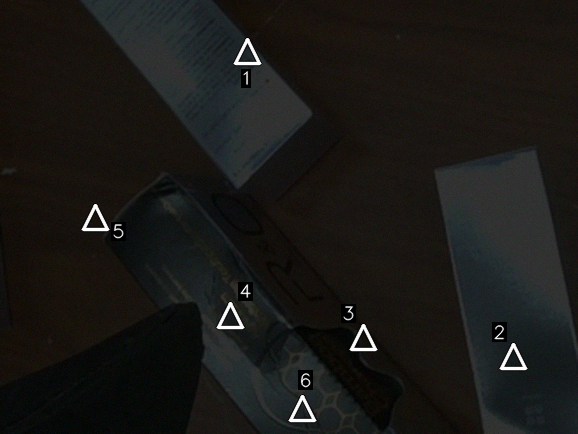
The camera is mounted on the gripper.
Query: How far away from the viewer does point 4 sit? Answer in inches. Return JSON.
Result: {"result_in": 10.5}
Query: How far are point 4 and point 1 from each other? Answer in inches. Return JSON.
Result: {"result_in": 4.1}
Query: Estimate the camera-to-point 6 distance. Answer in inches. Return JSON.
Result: {"result_in": 9.9}
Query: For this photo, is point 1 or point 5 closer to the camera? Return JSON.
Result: {"result": "point 1"}
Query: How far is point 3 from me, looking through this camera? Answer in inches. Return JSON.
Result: {"result_in": 11.2}
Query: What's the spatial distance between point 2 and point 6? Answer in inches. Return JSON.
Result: {"result_in": 3.1}
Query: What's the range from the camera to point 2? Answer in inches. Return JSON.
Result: {"result_in": 8.9}
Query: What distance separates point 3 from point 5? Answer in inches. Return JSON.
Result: {"result_in": 5.8}
